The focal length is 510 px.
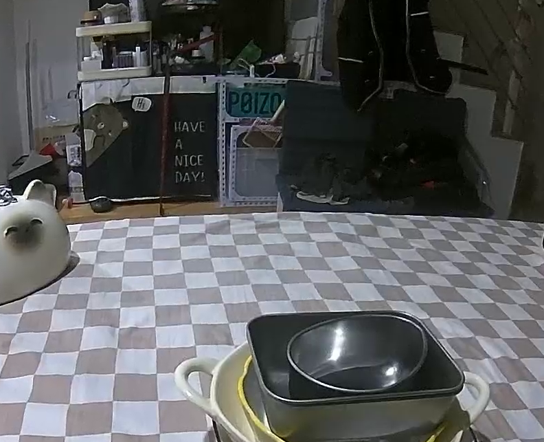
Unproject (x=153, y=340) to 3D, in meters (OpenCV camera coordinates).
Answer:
(-0.115, 0.114, 0.479)

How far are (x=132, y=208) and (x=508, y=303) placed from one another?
1.913 meters

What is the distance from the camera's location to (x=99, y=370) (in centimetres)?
42.9

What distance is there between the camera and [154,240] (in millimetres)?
702

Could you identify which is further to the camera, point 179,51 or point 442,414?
point 179,51

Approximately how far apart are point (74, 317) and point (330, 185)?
62.02 inches

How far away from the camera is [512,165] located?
2510 millimetres

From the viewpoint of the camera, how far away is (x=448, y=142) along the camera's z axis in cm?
225.8

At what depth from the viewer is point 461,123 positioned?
2282 millimetres

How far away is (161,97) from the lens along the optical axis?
2.168m

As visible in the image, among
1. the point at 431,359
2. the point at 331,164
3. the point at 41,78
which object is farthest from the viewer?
the point at 41,78

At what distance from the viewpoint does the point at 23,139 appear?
2.385 meters

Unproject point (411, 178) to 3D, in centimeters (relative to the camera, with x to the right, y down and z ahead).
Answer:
(57.7, -19.5, 209.3)

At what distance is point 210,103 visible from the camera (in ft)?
7.198

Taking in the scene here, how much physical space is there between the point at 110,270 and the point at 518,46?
94.59 inches

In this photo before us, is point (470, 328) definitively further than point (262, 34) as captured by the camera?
No

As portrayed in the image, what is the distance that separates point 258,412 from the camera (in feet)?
1.018

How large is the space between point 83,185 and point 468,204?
5.562 feet

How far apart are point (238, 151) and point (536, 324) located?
70.64 inches

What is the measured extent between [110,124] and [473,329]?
6.463 ft

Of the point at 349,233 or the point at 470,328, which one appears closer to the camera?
the point at 470,328

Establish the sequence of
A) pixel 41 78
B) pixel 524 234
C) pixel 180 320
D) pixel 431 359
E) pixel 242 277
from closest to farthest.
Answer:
pixel 431 359 < pixel 180 320 < pixel 242 277 < pixel 524 234 < pixel 41 78

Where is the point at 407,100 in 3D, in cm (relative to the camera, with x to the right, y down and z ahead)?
(59.0, -55.4, 218.0)
